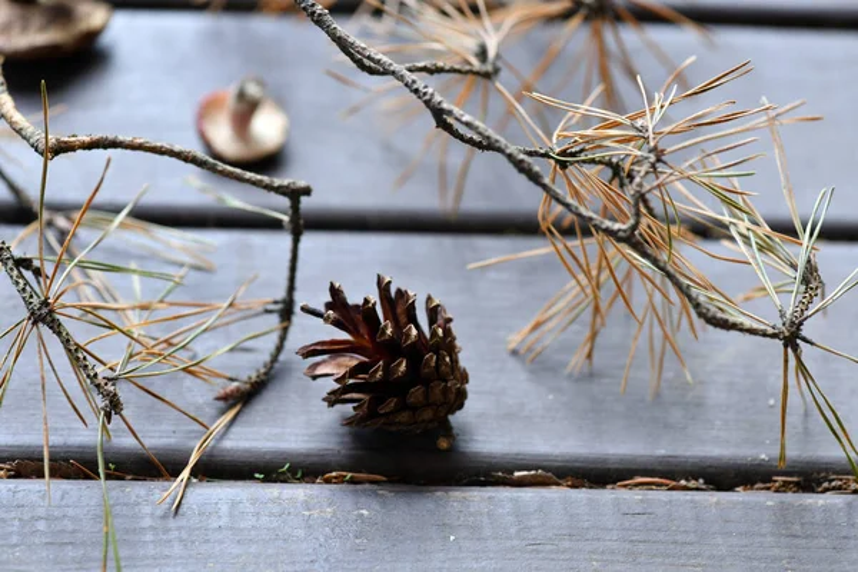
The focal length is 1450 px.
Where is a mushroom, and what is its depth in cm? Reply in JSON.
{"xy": [242, 123], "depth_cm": 52.1}
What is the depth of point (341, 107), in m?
0.551
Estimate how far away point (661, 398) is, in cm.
46.3
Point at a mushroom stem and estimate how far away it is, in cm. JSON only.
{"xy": [245, 105], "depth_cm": 52.0}
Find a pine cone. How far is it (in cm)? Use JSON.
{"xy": [389, 361], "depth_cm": 42.4}
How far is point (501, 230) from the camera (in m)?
0.520
